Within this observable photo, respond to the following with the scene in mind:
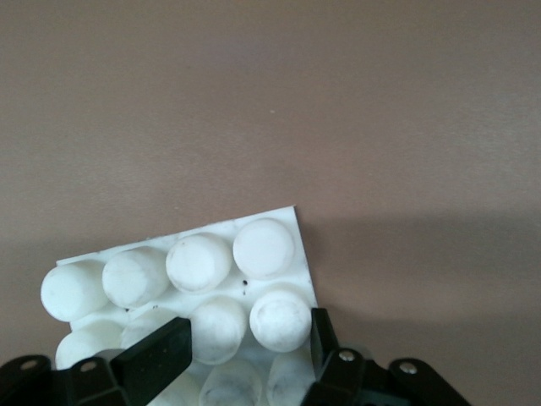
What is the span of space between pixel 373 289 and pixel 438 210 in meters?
0.048

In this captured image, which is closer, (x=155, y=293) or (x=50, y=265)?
(x=155, y=293)

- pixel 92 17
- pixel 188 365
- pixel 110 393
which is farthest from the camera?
pixel 92 17

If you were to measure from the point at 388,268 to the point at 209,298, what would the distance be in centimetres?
8.7

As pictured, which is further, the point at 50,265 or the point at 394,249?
the point at 50,265

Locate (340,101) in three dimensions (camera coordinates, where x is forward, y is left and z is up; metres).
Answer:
(0.157, -0.033, 0.049)

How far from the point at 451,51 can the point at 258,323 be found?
0.153m

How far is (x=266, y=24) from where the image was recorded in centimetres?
16.2

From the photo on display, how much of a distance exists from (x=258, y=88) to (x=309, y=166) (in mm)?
46

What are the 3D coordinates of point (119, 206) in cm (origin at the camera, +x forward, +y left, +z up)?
(17.0, 8.0, -0.1)

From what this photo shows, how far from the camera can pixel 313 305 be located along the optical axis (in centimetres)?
15.5

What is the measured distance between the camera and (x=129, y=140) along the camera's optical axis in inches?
6.68

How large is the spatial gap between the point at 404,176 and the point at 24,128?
201mm

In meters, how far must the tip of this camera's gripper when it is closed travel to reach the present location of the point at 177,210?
0.068

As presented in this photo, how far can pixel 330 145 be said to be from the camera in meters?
0.158

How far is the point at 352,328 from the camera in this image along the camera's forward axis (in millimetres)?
156

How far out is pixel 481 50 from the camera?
15.0 cm

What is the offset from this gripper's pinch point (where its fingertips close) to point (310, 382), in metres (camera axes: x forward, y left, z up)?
(-0.025, -0.027, -0.016)

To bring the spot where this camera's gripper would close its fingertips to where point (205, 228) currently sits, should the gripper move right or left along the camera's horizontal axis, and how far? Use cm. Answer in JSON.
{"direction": "left", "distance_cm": 2.2}

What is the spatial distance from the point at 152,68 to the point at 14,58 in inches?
3.15

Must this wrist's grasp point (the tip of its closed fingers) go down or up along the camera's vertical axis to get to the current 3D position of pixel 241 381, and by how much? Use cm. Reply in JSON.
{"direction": "down", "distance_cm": 1.9}

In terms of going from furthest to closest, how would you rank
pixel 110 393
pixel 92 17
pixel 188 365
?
pixel 92 17, pixel 188 365, pixel 110 393

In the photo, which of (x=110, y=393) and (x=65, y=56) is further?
(x=65, y=56)

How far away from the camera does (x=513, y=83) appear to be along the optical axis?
0.487ft

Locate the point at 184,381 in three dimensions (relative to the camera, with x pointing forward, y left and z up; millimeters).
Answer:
(154, 42, -84)

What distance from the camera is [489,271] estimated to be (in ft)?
0.490

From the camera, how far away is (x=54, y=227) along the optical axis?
6.88 inches
